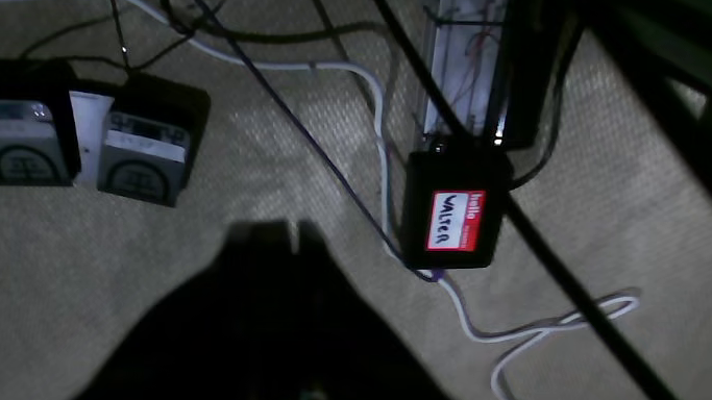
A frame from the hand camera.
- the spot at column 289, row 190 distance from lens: 678 millimetres
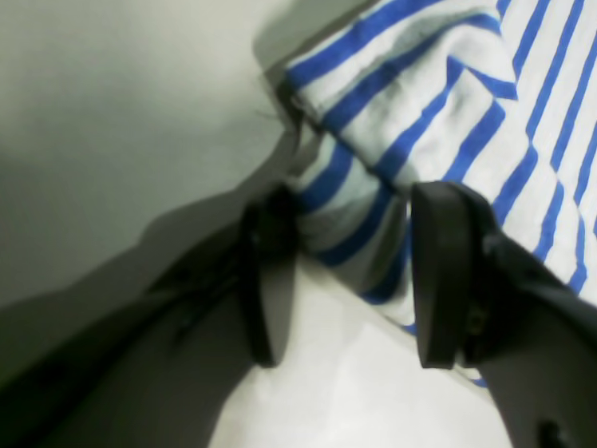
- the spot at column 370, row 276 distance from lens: 120 millimetres
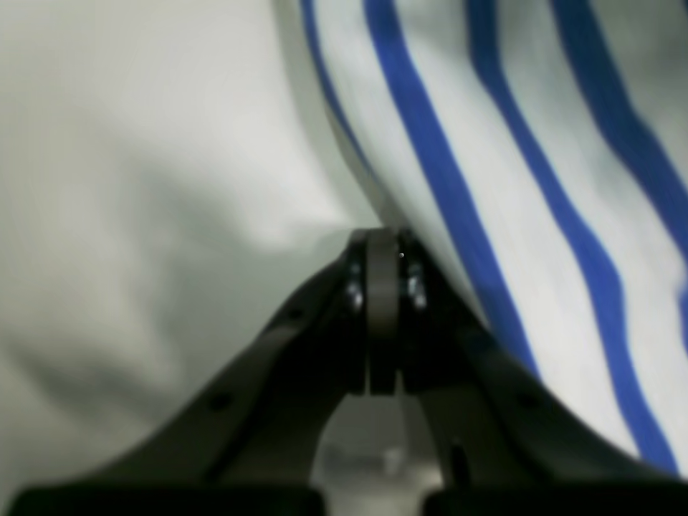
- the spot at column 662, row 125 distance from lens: 110 millimetres
